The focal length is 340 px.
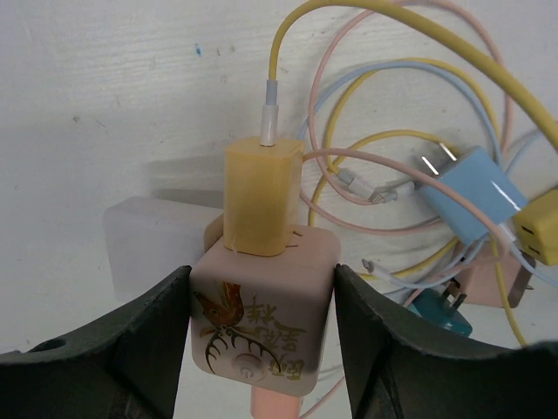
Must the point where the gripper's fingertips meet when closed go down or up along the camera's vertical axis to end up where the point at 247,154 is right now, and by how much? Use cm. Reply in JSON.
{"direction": "up", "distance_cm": 4.7}

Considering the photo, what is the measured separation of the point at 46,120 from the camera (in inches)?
7.31

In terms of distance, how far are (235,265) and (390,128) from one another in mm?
135

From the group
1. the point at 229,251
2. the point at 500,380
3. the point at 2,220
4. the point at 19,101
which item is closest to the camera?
the point at 500,380

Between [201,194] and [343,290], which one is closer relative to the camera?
[343,290]

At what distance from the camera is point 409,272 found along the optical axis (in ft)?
0.810

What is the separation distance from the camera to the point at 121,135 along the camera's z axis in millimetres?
193

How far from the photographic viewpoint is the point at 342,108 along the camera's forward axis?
20.1cm

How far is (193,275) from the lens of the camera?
0.431 ft

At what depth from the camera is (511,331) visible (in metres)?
0.279

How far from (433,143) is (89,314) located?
0.839 feet

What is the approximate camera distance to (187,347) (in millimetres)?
246

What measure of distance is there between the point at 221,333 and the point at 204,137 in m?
0.114

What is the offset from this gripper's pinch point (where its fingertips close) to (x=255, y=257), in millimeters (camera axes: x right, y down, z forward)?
(-3, -6, -11)

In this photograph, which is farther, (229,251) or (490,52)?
(490,52)

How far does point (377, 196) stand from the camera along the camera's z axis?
0.224 meters

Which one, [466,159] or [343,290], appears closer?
[343,290]

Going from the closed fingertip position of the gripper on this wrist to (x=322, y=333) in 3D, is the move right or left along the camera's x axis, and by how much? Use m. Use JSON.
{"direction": "right", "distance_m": 0.022}

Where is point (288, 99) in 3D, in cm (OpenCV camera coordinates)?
(0.2, -6.5, 19.6)

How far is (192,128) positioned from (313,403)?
24.0cm

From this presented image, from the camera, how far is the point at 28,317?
0.226 metres

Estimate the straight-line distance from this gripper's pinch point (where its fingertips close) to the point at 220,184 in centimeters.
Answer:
8.0

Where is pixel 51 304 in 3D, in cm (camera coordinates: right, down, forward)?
(-15.6, 6.1, 22.4)

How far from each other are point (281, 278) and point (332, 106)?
118 millimetres

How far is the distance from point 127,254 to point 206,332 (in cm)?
6.7

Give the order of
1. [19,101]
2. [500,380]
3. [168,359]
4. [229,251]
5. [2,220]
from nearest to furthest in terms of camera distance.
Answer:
1. [500,380]
2. [168,359]
3. [229,251]
4. [19,101]
5. [2,220]

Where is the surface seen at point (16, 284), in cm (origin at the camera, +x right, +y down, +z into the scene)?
(-17.3, 4.6, 21.7)
